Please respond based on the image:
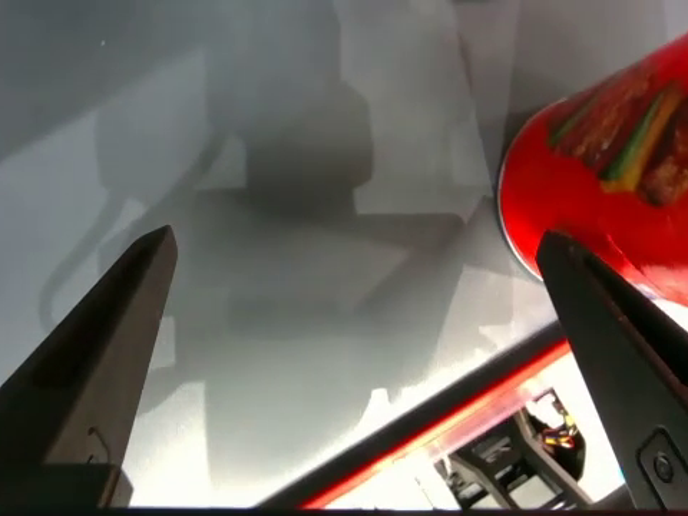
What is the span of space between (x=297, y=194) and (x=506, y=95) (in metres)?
0.07

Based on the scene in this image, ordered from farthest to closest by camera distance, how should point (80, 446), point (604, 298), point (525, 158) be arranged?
point (525, 158), point (604, 298), point (80, 446)

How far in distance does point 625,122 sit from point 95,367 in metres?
0.12

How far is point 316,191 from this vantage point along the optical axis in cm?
15.2

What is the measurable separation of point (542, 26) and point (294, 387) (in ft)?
0.47

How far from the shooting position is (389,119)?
0.504ft

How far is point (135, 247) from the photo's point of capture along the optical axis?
0.370 ft

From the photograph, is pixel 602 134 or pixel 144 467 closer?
pixel 602 134

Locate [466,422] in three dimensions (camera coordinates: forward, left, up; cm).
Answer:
(15.9, -4.1, -5.5)

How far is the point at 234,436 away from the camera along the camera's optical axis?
150 millimetres

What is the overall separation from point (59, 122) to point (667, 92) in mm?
161

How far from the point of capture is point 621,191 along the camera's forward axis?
0.10 metres

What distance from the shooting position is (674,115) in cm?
8.8

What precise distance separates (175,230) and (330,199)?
5.0cm

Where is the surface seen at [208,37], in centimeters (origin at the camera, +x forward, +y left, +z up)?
(14.9, 4.4, 7.0)

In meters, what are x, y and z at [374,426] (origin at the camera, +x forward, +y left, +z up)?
(0.154, -0.010, -0.055)

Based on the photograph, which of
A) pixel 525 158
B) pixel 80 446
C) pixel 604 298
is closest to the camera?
pixel 80 446

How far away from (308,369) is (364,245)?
0.04 meters

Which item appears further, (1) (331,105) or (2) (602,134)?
(1) (331,105)

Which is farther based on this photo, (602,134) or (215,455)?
(215,455)

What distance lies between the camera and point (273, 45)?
151mm

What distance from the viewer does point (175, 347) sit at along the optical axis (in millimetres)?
148

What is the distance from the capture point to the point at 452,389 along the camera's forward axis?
15.7cm
